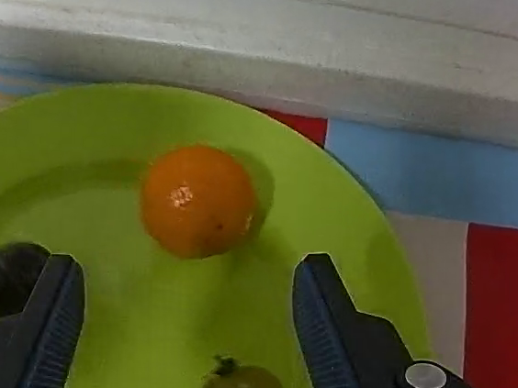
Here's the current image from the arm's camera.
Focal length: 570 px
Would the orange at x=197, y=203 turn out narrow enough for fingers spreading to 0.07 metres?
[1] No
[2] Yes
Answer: 2
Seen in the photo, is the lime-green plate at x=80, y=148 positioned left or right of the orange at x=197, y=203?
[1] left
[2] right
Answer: 1
